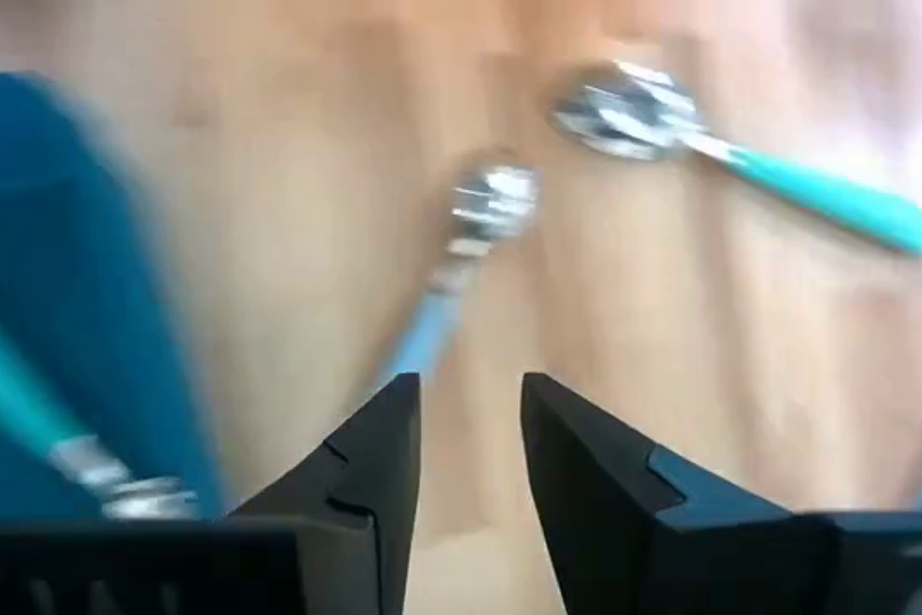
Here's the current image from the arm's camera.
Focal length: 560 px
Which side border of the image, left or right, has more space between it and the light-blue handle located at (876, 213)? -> left
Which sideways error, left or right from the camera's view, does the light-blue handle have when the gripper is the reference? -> right
